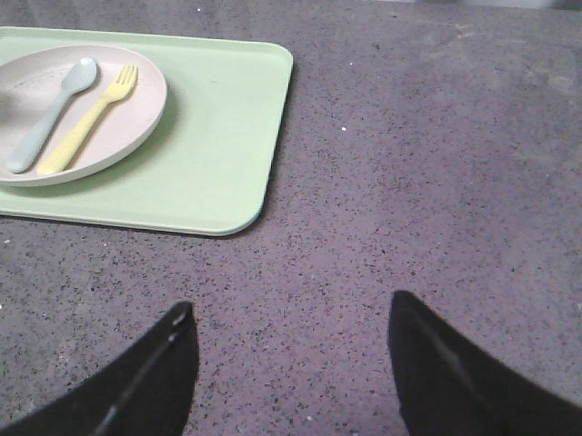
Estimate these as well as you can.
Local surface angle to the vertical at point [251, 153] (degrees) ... 88 degrees
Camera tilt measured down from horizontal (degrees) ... 52 degrees
